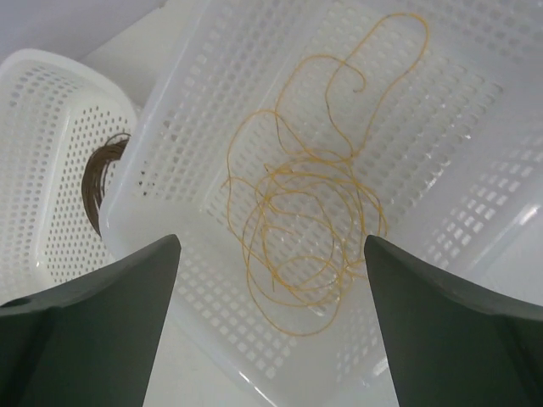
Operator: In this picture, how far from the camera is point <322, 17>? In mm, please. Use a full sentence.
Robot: The camera sees point <322, 17> at a depth of 317 millimetres.
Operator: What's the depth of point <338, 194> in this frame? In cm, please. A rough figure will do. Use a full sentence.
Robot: The camera is separated from point <338, 194> by 32 centimetres.
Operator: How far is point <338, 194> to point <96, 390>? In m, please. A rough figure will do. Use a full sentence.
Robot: The direct distance between point <338, 194> and point <96, 390> works out to 0.27 metres.
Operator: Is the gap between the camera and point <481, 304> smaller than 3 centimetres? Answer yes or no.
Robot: no
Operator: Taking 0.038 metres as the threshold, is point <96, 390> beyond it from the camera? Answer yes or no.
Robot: yes
